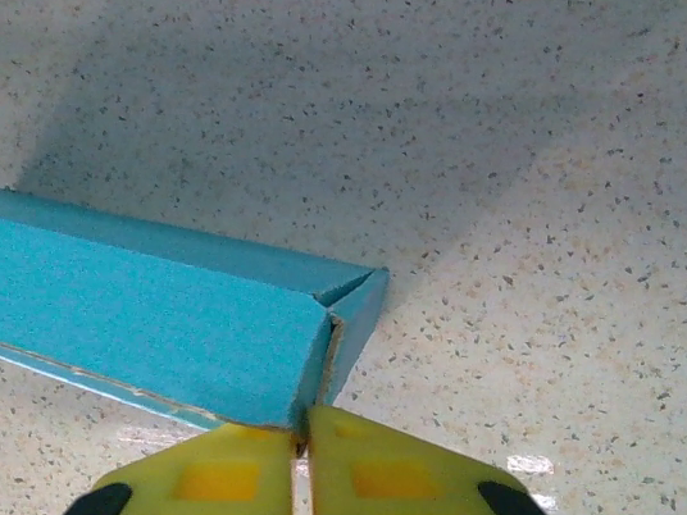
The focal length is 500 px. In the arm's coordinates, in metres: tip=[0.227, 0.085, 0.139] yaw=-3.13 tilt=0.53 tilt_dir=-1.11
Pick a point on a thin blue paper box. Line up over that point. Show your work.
Thin blue paper box: pixel (205, 329)
Going straight down, the gripper lands at: (372, 327)
Offset right in the image ≈ -0.018 m
Offset up in the image ≈ 0.018 m
Image right, in the arm's axes = (cos(yaw), sin(yaw)) = (cos(-3.13), sin(-3.13)) = (-1.000, -0.012)
Image up, in the arm's axes = (-sin(yaw), cos(yaw)) = (0.012, -1.000)
Move = offset right * image right + offset up * image up = -0.018 * (-1.000, -0.012) + 0.018 * (0.012, -1.000) = (0.018, -0.018) m
New position = tip + move = (0.227, 0.085) + (0.018, -0.018) = (0.245, 0.067) m
Length of the move = sqrt(0.018^2 + (-0.018)^2) = 0.025 m
Lined up before the move (within 0.02 m)? 0.025 >= 0.02, so no
